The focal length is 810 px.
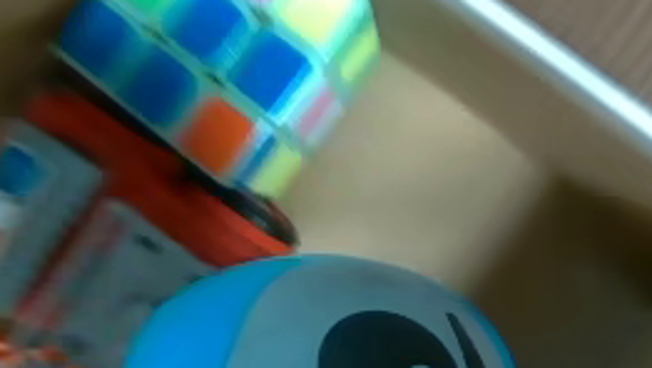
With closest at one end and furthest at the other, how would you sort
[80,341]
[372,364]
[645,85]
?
[372,364] < [80,341] < [645,85]

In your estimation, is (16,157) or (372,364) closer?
(372,364)

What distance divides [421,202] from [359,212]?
0.018 meters

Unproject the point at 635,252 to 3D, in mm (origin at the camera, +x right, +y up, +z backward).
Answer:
(86, -19, -227)

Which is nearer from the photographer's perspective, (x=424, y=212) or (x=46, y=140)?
(x=46, y=140)

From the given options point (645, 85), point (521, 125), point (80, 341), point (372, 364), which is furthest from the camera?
point (645, 85)

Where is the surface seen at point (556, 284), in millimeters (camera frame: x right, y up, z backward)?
(65, -28, -231)

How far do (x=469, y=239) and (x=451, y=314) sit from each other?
0.494 feet

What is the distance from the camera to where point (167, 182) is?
0.632 ft

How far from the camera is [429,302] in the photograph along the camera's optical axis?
0.285ft

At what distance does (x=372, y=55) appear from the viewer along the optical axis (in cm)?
23.2

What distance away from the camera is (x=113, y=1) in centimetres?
19.3

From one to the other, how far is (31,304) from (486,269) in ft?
0.409

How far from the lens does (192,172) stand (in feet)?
0.636

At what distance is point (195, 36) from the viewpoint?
0.623ft

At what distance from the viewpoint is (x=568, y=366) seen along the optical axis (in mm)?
229

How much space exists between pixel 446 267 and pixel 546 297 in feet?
0.095

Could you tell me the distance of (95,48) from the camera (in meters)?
0.193

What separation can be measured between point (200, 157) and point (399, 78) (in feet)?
0.252

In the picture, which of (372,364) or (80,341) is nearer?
(372,364)

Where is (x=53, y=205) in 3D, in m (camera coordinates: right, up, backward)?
(-0.061, -0.005, -0.179)

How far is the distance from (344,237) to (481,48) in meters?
0.095

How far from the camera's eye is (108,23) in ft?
0.634
